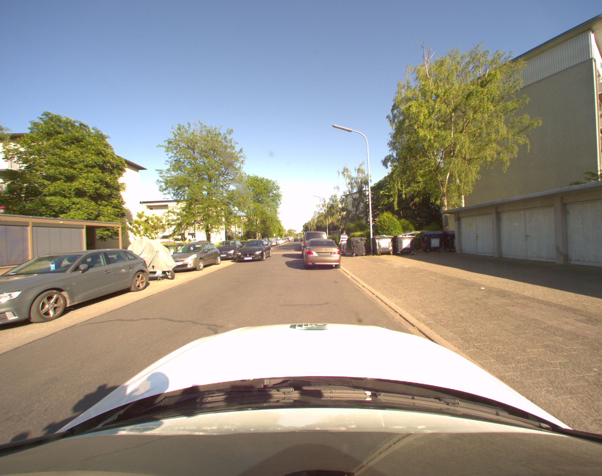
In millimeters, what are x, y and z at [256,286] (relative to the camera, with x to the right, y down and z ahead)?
(-1394, 1497, 7274)

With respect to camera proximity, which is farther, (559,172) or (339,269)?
(559,172)

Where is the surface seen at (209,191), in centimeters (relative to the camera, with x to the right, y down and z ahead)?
(-1235, -624, 3120)

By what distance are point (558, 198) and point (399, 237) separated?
7144 millimetres

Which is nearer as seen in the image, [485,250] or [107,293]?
[107,293]

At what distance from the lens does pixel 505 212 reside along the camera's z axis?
36.0 feet

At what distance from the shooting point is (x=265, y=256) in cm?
1620

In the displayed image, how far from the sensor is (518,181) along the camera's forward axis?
20.4 metres

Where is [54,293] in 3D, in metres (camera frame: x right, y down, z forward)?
(-5.23, 1.16, 4.97)

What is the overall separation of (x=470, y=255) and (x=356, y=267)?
7.03 meters

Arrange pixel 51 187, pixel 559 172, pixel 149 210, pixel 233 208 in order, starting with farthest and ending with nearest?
pixel 149 210 > pixel 233 208 > pixel 51 187 > pixel 559 172

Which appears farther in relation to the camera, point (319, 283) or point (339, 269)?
point (339, 269)

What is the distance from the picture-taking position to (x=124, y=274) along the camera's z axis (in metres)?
6.86

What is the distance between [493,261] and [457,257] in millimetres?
2466

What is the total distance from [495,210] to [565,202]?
9.67 feet

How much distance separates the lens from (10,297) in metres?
4.37

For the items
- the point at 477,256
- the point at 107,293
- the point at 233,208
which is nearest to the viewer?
the point at 107,293

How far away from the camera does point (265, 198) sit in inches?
2802

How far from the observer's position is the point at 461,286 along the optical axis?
6.00 m

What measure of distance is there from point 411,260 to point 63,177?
28862 mm

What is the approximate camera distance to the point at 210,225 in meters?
30.4

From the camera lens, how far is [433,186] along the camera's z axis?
819 inches

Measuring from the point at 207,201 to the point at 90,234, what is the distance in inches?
481
